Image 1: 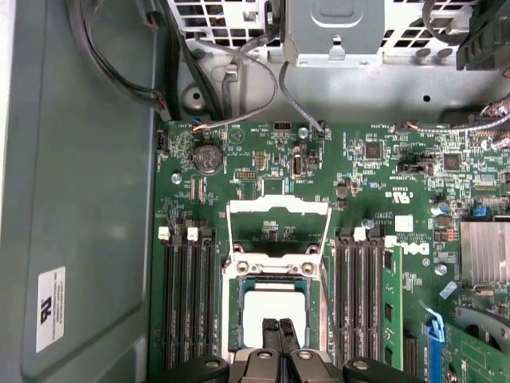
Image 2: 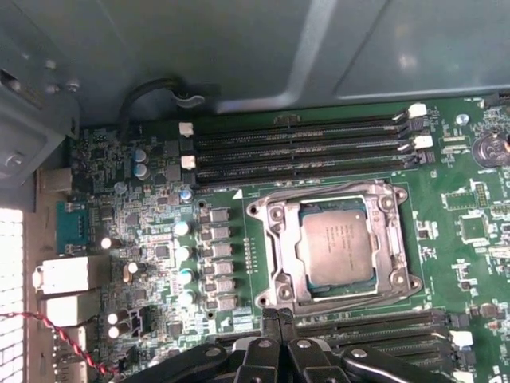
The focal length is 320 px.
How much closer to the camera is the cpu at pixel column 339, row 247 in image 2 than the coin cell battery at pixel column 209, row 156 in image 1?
44 millimeters
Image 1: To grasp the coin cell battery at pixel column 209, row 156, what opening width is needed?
23 millimeters
